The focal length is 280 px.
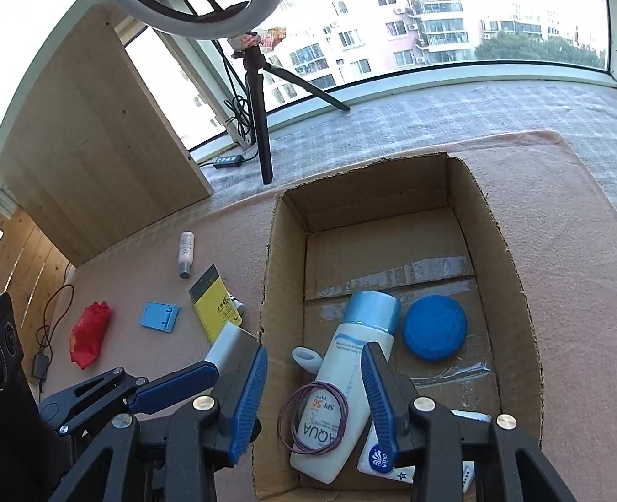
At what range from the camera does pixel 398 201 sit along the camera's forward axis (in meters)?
0.260

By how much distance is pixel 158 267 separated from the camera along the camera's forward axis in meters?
0.400

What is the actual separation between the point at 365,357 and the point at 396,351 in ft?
0.359

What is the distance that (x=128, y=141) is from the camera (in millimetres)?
370

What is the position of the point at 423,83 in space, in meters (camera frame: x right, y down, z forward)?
(0.197, -0.299, 0.401)

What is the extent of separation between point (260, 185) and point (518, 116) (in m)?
0.409

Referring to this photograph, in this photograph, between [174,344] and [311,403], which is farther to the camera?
[174,344]

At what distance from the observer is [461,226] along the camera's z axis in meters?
0.232

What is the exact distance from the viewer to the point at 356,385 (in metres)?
0.168

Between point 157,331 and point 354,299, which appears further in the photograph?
point 157,331

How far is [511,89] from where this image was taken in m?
0.336

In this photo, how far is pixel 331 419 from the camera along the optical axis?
0.160 metres

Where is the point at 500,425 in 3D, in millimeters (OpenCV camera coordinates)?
(56, 49, 56)

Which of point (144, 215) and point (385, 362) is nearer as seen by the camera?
point (385, 362)

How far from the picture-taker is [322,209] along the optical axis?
27.7cm

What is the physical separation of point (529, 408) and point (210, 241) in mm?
391

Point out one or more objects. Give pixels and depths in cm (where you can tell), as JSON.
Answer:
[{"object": "purple hair band", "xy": [314, 418]}, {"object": "red pouch", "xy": [90, 333], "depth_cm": 34.5}, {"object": "open cardboard box", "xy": [513, 280], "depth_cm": 14.1}, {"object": "ring-light tripod", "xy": [262, 110]}, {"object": "white sunscreen bottle", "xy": [348, 385], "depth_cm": 17.0}, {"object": "round blue disc", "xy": [434, 327], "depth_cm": 18.6}]

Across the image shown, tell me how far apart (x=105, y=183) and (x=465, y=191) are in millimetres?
566
